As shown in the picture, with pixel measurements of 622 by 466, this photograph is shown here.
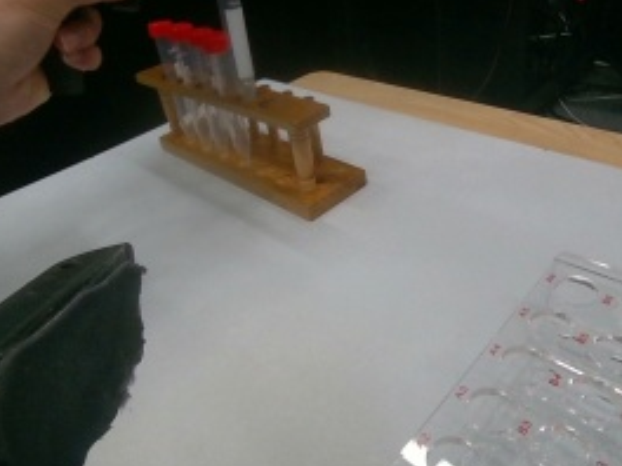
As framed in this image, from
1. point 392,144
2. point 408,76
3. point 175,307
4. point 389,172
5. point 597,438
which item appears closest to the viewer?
point 597,438

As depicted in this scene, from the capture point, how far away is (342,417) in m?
0.26

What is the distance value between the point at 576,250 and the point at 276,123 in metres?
0.23

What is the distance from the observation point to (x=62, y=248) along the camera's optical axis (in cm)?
43.6

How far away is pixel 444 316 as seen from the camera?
0.995ft

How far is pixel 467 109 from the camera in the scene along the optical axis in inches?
22.40

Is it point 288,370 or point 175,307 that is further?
point 175,307

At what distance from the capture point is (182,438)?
10.53 inches

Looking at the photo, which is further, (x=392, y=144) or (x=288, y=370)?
(x=392, y=144)

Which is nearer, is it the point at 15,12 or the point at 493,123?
the point at 15,12

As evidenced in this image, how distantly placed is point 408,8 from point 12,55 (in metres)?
1.43

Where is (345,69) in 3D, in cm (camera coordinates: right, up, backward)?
(11.6, 54.3, -169.5)

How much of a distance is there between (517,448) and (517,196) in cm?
26.4

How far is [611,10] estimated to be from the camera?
1.76 metres

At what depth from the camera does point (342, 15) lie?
5.310 feet

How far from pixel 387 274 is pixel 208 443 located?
0.501ft

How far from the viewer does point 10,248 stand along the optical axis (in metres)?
0.45

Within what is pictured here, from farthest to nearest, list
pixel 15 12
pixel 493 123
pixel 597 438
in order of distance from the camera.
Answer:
pixel 493 123 > pixel 15 12 > pixel 597 438

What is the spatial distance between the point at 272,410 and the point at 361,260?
127 mm

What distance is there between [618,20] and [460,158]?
66.76 inches

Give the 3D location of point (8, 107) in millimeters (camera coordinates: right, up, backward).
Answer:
(-180, 75, -313)

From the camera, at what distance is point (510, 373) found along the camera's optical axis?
186 mm

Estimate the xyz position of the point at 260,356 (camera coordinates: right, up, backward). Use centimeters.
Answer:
(-2.9, -7.3, -30.3)
